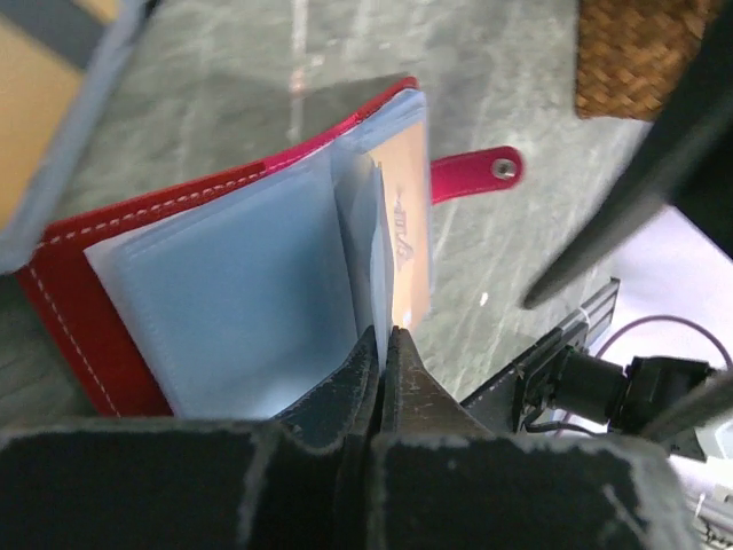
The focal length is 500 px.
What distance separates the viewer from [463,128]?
0.817 ft

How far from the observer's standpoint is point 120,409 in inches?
5.31

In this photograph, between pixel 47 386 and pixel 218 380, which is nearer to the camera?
pixel 47 386

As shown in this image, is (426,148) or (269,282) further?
(426,148)

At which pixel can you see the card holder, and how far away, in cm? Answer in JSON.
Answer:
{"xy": [70, 292], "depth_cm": 12.0}

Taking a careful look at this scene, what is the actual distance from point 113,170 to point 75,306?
3.4 centimetres

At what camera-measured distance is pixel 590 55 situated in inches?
13.36

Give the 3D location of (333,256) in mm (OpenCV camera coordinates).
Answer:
(-11, -7, 174)

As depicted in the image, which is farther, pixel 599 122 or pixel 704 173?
pixel 599 122

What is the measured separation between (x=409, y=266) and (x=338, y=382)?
11.0 centimetres

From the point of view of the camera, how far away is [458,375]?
12.72 inches

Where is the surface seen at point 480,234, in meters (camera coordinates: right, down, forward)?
(0.070, -0.025, 0.296)

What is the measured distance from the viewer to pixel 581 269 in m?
0.156

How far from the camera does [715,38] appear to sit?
0.409 feet

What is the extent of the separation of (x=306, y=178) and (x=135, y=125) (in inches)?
1.99

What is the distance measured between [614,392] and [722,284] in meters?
0.317

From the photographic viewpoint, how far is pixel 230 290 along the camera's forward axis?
14.5 centimetres

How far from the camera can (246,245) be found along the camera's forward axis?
0.147 metres
